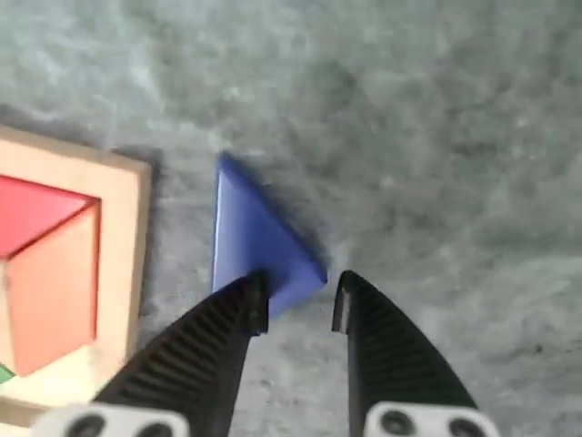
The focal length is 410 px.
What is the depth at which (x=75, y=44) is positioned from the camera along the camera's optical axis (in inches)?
3.78

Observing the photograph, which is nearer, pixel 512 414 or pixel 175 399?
pixel 175 399

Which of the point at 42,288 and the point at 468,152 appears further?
the point at 42,288

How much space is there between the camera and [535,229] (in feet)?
0.357

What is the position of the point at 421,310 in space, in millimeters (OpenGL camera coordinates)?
(41, -30, -126)

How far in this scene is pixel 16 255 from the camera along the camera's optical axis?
4.79 inches

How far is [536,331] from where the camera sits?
0.126 m

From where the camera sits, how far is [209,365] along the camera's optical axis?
0.089 meters

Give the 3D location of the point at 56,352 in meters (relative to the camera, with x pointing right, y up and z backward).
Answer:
(-0.077, -0.047, -0.139)

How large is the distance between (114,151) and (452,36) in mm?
86

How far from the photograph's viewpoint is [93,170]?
0.107 meters

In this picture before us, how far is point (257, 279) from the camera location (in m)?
0.118

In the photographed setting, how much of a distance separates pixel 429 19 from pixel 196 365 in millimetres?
88

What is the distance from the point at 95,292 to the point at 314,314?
0.068 m

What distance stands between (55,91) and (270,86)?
5.3 centimetres

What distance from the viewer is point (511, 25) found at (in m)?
0.086

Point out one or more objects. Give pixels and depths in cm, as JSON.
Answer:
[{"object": "blue triangle", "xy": [259, 237], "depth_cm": 11.7}]
